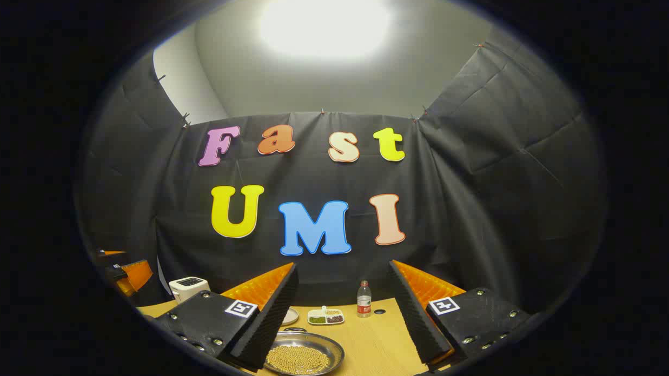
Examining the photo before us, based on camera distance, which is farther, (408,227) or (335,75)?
(335,75)

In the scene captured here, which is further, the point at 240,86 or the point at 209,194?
the point at 240,86

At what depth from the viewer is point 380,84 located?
182.8cm

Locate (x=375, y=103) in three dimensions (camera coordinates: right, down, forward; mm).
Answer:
(578, -1393, 2213)

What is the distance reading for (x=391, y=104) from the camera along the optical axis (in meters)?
2.183

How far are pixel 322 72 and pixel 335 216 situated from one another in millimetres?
1949

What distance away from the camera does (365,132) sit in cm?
103.7

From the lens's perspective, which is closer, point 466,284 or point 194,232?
point 466,284

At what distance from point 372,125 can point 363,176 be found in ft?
1.430

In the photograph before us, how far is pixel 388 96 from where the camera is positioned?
2.048m

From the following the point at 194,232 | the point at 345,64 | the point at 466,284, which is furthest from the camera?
the point at 345,64

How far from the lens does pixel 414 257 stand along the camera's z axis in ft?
2.622

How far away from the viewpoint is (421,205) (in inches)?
34.43

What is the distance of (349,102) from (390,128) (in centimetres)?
150.7

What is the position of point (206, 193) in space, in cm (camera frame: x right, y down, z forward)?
(-74.8, 2.8, 81.9)

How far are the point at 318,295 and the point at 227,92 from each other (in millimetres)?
2814

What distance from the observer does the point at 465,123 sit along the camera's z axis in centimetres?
57.9

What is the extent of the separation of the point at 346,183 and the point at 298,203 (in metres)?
0.276

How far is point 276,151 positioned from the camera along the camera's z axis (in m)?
0.940

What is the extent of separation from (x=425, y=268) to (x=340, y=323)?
56.1 centimetres

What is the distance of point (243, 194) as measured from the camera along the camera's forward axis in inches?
33.29

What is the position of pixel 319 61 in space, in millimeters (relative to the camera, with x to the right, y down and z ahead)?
(-189, -1658, 1499)

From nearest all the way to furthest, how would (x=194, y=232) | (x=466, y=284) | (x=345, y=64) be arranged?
1. (x=466, y=284)
2. (x=194, y=232)
3. (x=345, y=64)
